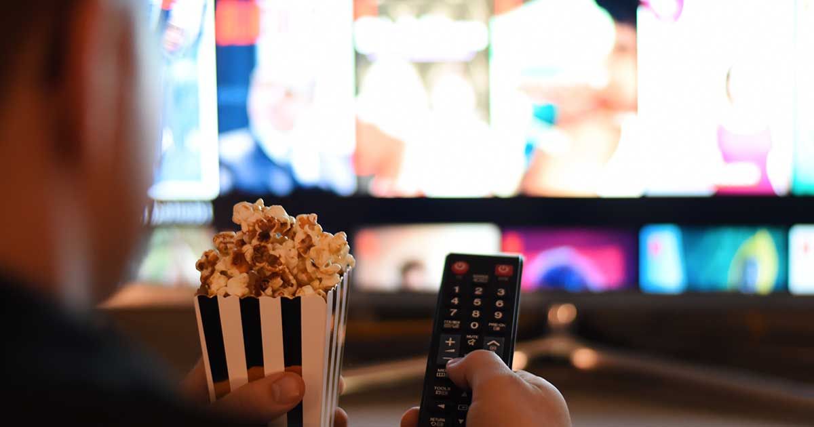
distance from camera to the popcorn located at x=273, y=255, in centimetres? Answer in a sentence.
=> From the viewpoint of this photo, the popcorn located at x=273, y=255 is 75.2 cm away.
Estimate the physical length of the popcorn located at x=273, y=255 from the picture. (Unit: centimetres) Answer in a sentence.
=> The overall length of the popcorn located at x=273, y=255 works out to 9.3 cm.
